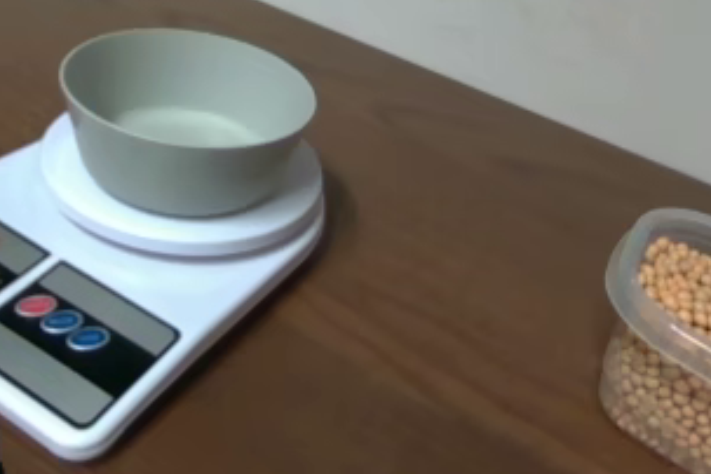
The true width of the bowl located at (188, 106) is 10.9 centimetres.
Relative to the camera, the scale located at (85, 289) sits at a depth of 32.1 centimetres.
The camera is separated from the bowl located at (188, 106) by 41.5 centimetres.
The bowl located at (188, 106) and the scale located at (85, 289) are 12.8 centimetres apart.
